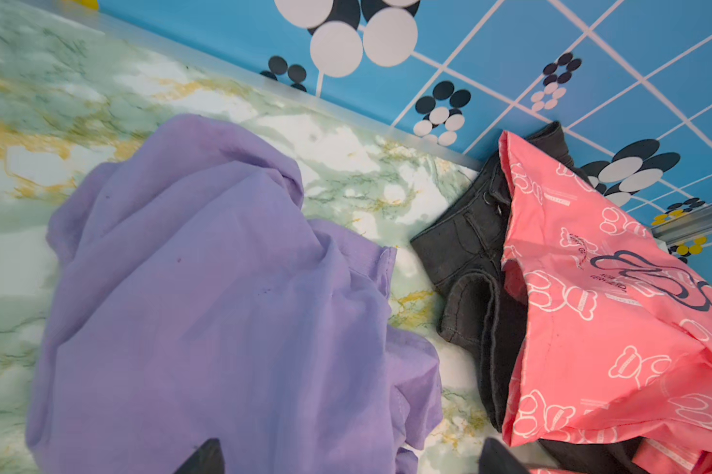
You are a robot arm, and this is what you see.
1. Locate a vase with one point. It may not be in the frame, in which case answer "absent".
absent
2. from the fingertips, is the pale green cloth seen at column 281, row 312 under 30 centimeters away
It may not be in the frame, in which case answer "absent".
absent
